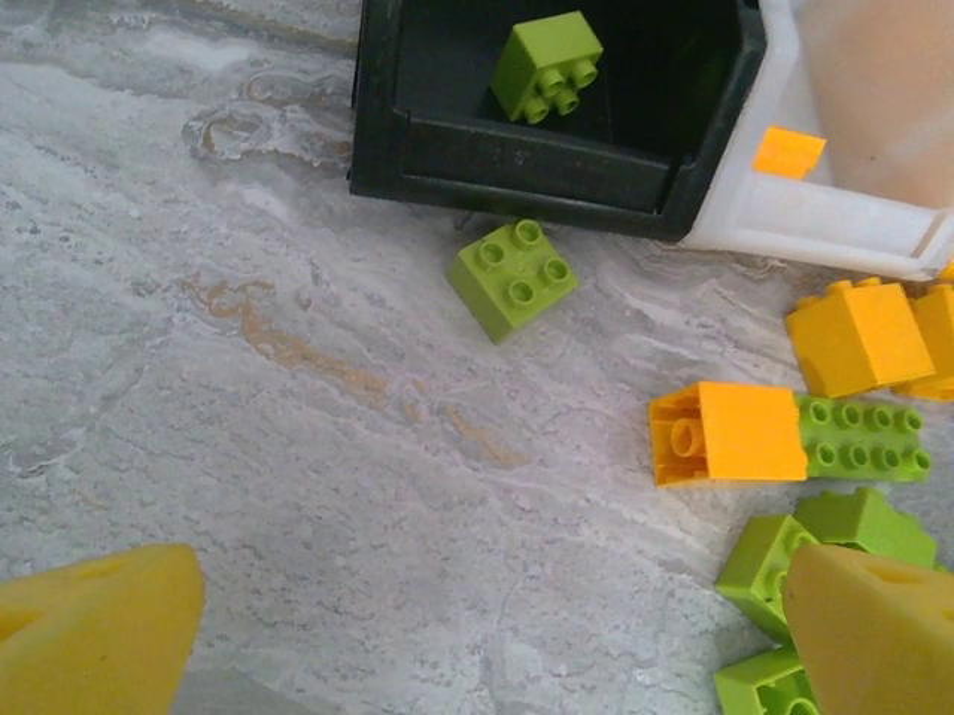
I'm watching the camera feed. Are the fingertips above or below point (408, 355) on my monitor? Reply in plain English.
In the picture, the fingertips are below point (408, 355).
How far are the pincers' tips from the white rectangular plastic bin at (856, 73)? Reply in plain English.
I estimate 30.9 cm.
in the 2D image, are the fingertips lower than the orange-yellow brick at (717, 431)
Yes.
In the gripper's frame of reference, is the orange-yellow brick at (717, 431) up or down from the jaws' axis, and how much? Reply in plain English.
The up/down offset of the orange-yellow brick at (717, 431) from the tool axis, in the tool frame, is 3.0 cm down.
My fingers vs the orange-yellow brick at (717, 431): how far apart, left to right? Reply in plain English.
My estimate is 7.3 cm to the right.
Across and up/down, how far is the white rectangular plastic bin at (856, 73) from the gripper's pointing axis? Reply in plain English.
Shift 17.5 cm to the right and 7.5 cm up.
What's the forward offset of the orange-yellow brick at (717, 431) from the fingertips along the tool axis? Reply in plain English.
Looks like 9.1 cm.
